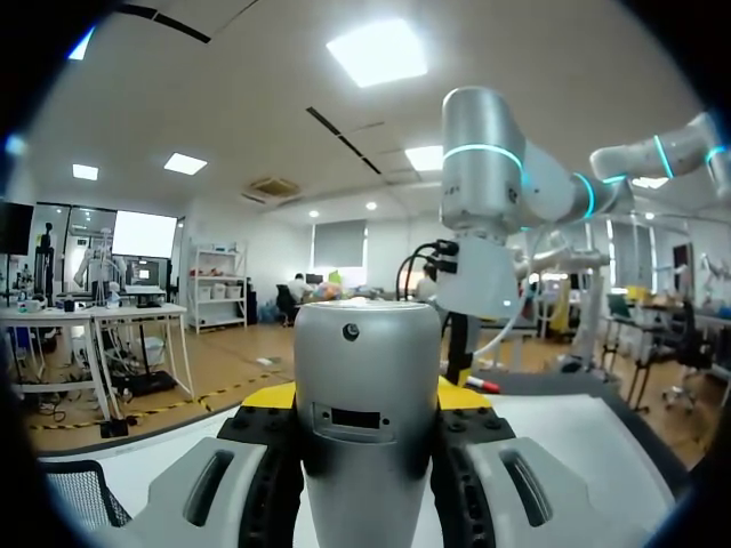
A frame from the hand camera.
Query: I'd like the distance from the camera to the surface at x=216, y=225. Use m. No need to be exact. Format: JSON
Result: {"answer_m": 4.0}
Query: What's the range from the camera to the surface at x=186, y=204? Use m. No need to be exact. Format: JSON
Result: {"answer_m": 3.7}
Query: Is the separation between the surface at x=442, y=234 and the camera under 7.6 metres? Format: JSON
Result: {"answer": true}
Query: Find the distance between the surface at x=272, y=365 and the camera. Use m. No need to be exact. Format: JSON
Result: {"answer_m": 2.4}
Query: Is it the surface at x=378, y=387 or the surface at x=367, y=256 that's farther from the camera? Format: JSON
Result: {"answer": "surface at x=367, y=256"}
